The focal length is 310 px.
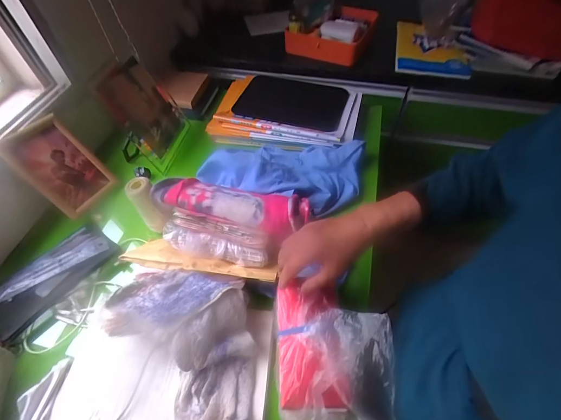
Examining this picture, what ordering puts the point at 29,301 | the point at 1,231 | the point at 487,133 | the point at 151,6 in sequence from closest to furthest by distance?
the point at 29,301, the point at 1,231, the point at 487,133, the point at 151,6

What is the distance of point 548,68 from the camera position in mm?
960

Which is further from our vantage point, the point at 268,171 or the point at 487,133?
the point at 487,133

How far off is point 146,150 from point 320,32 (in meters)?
0.808

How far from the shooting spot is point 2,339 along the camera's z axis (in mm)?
491

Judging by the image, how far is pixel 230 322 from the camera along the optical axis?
0.435 metres

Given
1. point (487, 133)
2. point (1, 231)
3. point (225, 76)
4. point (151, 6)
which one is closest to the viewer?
point (1, 231)

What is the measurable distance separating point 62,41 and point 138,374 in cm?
72.4

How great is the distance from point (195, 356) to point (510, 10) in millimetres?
1240

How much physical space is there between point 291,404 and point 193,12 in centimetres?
140.8

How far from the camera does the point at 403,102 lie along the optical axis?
1030 millimetres

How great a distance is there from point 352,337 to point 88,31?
2.818 feet

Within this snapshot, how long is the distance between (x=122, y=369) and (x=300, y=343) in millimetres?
270

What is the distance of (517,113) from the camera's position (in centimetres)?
93.9

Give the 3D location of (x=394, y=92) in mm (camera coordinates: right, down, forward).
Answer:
(374, -384, 1009)

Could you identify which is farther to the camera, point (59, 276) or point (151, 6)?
point (151, 6)

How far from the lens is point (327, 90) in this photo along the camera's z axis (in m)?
0.899

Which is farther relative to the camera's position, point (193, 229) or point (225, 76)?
point (225, 76)

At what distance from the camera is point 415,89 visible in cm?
95.8

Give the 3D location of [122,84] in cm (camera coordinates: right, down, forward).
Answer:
(-33.5, -26.8, 65.6)

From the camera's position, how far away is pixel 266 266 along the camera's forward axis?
0.499 m

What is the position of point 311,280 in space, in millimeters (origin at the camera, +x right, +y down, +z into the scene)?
(41, 94, 411)

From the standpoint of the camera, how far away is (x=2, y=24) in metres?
0.648
